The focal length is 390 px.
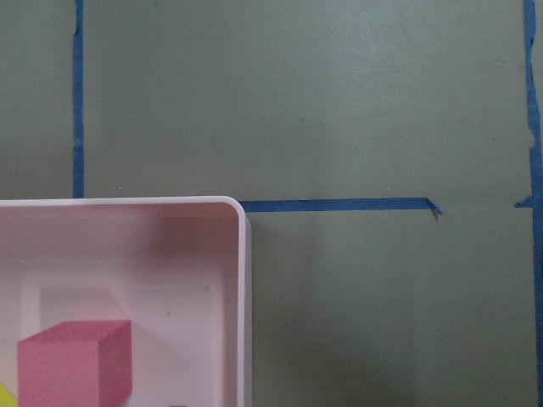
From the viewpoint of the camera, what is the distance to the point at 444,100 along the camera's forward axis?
337 millimetres

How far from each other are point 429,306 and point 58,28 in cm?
41.8

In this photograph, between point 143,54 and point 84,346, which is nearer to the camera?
point 84,346

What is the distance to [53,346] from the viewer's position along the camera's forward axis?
287mm

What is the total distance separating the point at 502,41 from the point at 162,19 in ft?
0.99

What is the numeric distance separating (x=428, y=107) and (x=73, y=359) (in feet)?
1.13

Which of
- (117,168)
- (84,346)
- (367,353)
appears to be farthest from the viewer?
(117,168)

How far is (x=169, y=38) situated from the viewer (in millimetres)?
357

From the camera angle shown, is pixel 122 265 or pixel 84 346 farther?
pixel 122 265

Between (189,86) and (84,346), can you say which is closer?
(84,346)

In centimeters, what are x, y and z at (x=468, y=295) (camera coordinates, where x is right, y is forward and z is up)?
(16.5, 32.9, -7.8)

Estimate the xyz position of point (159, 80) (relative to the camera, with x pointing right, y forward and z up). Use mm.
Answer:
(-102, 356, 110)

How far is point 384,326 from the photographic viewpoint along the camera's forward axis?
1.092 ft

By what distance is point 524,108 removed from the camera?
331 millimetres

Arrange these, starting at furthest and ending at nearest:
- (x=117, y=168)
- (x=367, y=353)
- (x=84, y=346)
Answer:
1. (x=117, y=168)
2. (x=367, y=353)
3. (x=84, y=346)

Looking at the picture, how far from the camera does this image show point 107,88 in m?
0.36

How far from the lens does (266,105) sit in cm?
34.8

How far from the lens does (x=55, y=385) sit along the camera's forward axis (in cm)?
28.4

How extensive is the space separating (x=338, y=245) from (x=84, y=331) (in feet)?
0.72

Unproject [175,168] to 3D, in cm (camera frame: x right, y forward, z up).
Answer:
(-8.7, 35.1, 3.0)

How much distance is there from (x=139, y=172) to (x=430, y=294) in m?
0.28

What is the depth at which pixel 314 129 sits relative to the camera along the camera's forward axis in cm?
34.4

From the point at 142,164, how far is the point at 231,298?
0.14m
